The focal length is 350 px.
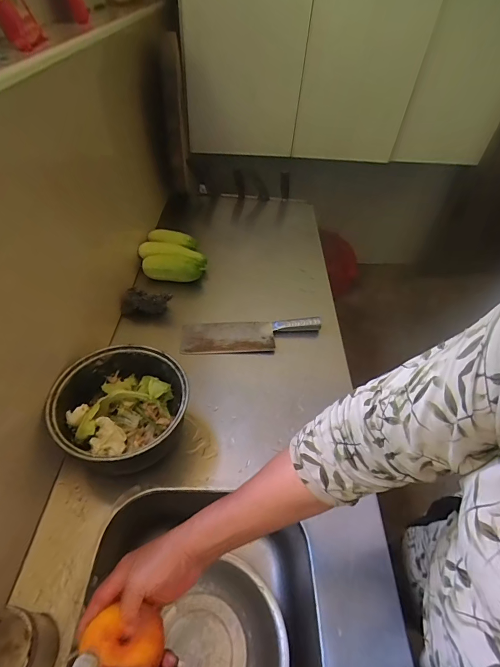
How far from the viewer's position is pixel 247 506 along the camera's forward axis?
37.3cm

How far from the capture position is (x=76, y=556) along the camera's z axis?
49.4cm

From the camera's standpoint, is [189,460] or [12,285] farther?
[12,285]

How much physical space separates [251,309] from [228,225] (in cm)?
47.2

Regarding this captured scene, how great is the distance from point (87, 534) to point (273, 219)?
1072mm

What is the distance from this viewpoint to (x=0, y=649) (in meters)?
0.42

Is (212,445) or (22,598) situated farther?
(212,445)

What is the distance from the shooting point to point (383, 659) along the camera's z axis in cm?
45.9

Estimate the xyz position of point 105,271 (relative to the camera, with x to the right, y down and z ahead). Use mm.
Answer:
(-387, -167, 944)

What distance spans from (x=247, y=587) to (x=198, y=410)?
12.26 inches

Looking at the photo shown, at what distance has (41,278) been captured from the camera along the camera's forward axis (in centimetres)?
90.6

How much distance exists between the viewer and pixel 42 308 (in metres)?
0.93

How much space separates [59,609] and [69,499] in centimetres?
13.8

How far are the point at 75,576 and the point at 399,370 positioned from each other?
0.50 metres

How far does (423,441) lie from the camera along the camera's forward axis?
287 mm

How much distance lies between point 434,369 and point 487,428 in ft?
0.18

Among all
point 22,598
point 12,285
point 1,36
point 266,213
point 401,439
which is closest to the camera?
point 401,439

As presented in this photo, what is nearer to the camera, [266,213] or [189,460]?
[189,460]

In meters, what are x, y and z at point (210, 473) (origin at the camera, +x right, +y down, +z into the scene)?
(-0.065, 0.232, 0.585)

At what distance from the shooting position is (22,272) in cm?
88.9

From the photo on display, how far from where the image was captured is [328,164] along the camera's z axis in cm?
139.0

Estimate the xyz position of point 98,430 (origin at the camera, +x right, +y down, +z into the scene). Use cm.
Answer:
(-24.6, 15.7, 57.1)

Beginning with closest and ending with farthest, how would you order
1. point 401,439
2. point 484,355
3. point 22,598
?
point 484,355, point 401,439, point 22,598
